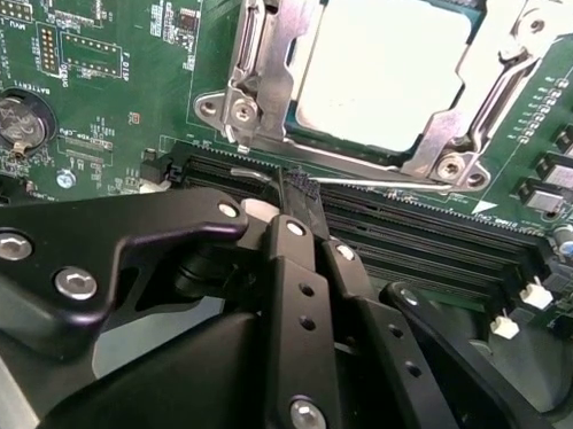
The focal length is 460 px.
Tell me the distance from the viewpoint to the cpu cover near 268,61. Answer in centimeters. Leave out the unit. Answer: 13.3
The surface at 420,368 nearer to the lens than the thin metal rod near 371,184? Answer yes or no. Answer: Yes
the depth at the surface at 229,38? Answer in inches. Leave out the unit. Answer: 5.4
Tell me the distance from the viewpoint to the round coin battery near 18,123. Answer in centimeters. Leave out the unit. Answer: 15.6
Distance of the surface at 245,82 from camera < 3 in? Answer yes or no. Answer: No
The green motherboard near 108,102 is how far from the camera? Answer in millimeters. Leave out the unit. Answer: 154
